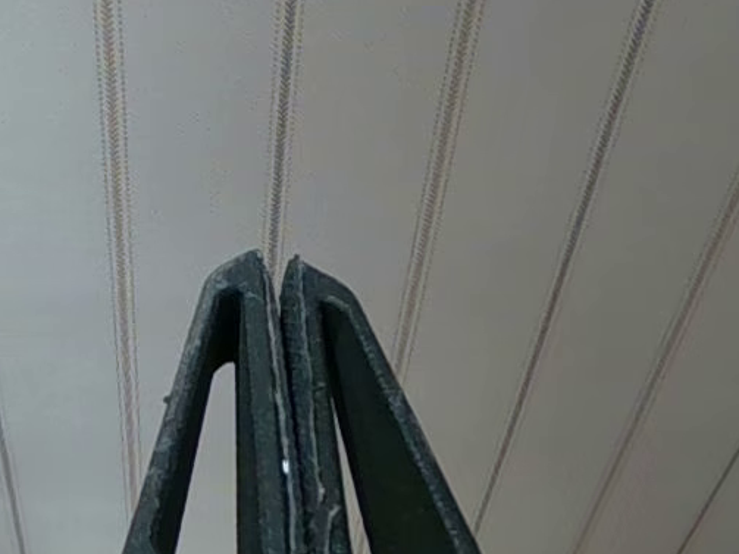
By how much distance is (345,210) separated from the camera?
2.364 ft

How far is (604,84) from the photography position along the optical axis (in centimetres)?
67.0

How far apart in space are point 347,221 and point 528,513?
0.398 metres

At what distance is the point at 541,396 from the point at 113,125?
0.431m

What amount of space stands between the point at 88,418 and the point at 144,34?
384mm

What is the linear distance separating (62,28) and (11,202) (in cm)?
15.0

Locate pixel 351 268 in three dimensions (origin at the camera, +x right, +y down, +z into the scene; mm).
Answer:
(-18, -7, 758)

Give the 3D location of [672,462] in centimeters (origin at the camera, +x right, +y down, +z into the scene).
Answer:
(26.5, 16.8, 91.8)

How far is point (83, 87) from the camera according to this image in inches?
25.05

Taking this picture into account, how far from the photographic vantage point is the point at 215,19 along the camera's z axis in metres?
0.615

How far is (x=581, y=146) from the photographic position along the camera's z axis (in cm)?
69.9

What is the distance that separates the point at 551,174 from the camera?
0.712 metres

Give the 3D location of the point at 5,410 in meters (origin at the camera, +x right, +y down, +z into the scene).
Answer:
(-0.336, 0.122, 0.835)

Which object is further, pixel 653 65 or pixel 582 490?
pixel 582 490

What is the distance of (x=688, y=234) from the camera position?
0.753 m

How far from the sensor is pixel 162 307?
2.519 ft

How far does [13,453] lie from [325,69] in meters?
0.490

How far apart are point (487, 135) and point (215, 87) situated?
19.0 cm

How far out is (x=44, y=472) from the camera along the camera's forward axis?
2.922ft
